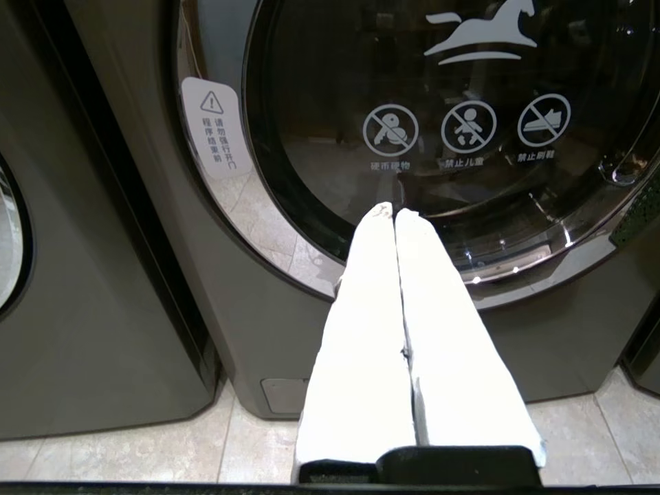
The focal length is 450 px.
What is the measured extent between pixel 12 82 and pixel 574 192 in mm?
563

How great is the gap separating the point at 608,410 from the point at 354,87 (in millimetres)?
732

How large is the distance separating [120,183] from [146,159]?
8.9cm

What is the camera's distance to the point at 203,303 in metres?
0.61

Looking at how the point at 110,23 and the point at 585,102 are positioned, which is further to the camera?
the point at 585,102

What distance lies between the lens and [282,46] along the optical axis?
38.1 centimetres

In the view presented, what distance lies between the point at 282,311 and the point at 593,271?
40.3 cm

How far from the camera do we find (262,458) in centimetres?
77.9

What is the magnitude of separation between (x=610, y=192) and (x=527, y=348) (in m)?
0.29

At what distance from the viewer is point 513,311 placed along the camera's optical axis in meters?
0.60

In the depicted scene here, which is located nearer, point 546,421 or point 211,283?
point 211,283

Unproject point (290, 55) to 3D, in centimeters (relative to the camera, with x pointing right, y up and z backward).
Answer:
(-3.3, 16.3, -38.7)

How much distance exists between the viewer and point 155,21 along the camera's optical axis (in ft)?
1.19

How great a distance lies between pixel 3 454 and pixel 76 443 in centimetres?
12.9

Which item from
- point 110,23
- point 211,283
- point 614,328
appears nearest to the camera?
point 110,23

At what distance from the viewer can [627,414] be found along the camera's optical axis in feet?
2.48

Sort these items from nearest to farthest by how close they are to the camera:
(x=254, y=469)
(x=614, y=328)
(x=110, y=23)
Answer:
(x=110, y=23) → (x=614, y=328) → (x=254, y=469)

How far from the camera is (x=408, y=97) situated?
0.41 metres

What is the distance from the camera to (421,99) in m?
0.41

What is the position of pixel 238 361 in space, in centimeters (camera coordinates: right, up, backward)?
(-13.7, -17.3, -69.1)

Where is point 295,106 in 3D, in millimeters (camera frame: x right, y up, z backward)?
(-31, 129, -418)

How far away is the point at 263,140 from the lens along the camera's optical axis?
430 millimetres

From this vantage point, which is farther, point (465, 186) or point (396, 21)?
point (465, 186)
